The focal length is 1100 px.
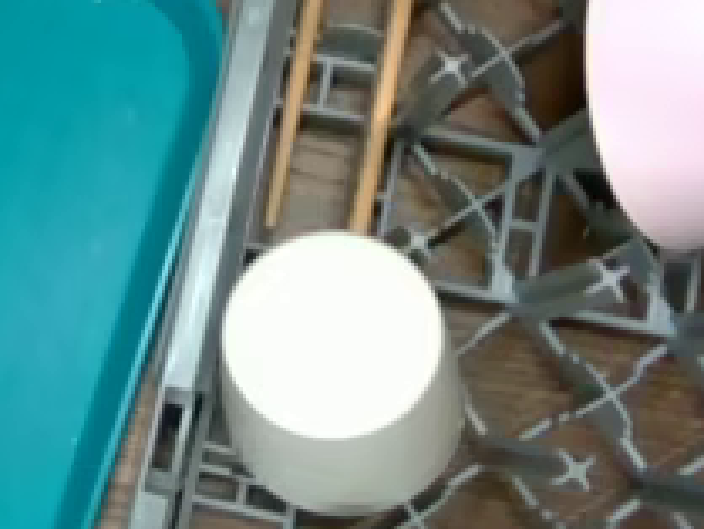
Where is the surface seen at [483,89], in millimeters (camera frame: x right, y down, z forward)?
(45, -63, 419)

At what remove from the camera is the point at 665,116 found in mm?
322

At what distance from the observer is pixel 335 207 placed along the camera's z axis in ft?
1.340

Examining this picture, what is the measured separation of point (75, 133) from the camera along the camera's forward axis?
401 millimetres

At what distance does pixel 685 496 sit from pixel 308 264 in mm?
174

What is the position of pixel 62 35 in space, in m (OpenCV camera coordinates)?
(-0.109, -0.088, 0.404)

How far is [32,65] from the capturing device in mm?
401

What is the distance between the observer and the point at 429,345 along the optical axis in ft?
0.968

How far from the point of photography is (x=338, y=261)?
0.985ft

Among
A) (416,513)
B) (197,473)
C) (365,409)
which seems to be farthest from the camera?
(416,513)

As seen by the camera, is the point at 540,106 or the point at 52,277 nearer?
the point at 52,277

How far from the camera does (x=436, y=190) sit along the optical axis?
40.7 cm

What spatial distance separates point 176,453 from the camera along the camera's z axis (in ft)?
1.008

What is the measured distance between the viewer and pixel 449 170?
415 mm

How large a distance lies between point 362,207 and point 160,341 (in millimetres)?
85

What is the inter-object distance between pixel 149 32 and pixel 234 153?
0.401ft

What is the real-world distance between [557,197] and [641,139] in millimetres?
86

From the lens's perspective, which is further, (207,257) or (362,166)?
(362,166)

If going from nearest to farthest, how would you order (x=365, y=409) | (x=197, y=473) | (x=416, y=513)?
(x=365, y=409) → (x=197, y=473) → (x=416, y=513)

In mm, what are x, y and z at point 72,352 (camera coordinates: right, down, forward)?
(-101, 32, 391)

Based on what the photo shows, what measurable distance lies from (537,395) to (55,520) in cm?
17.5

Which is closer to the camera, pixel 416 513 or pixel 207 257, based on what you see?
pixel 207 257
